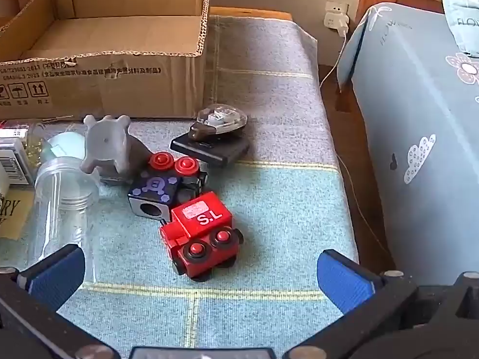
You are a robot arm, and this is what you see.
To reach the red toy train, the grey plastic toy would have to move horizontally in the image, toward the right.
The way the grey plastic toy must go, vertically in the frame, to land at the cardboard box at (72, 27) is up.
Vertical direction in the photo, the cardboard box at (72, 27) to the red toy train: down.
